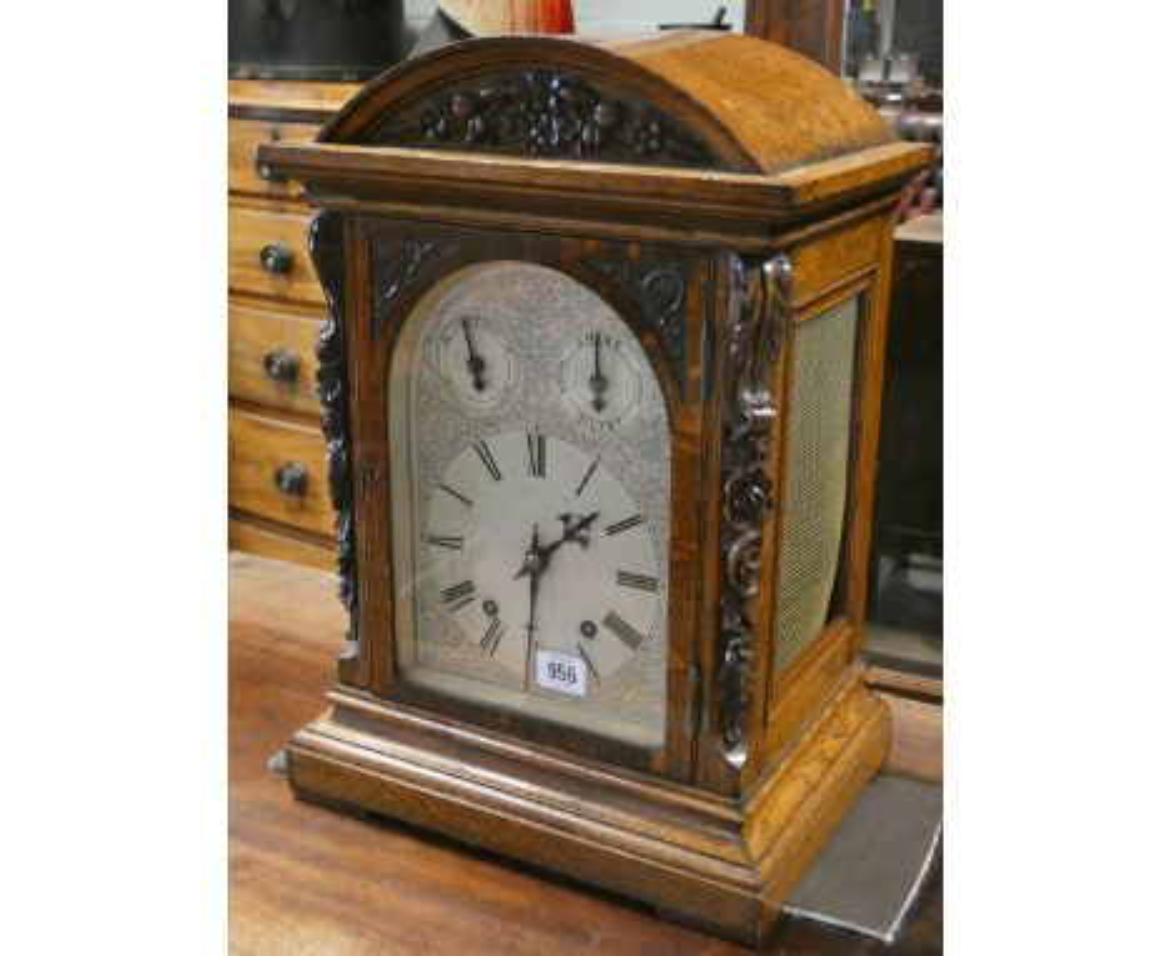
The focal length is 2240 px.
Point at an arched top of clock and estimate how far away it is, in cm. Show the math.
Position in the image: (614, 106)
Edge pixels: (339, 111), (874, 111)
Span in the image = 874 - 339 = 535 px
True span ~ 27.8 cm
Distance from the camera = focal length * true span / span in the image = 2240 * 27.8 / 535 = 116.4 cm
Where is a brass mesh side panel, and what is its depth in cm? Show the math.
Position in the image: (814, 476)
Edge pixels: (791, 661), (834, 306)
Span in the image = sqrt((834 - 791)**2 + (661 - 306)**2) = 358 px
True span ~ 20.1 cm
Distance from the camera = focal length * true span / span in the image = 2240 * 20.1 / 358 = 125.8 cm
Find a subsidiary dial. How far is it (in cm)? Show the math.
Position in the image: (476, 361)
Edge pixels: (459, 316), (499, 406)
Span in the image = sqrt((499 - 459)**2 + (406 - 316)**2) = 98 px
True span ~ 5.4 cm
Distance from the camera = focal length * true span / span in the image = 2240 * 5.4 / 98 = 123.4 cm
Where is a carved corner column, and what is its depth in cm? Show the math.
Position in the image: (746, 486)
Edge pixels: (731, 762), (761, 261)
Span in the image = sqrt((761 - 731)**2 + (762 - 261)**2) = 502 px
True span ~ 25.8 cm
Distance from the camera = focal length * true span / span in the image = 2240 * 25.8 / 502 = 115.1 cm
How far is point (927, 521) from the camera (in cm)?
171.0
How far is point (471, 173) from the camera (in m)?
1.17
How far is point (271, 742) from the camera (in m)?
1.41
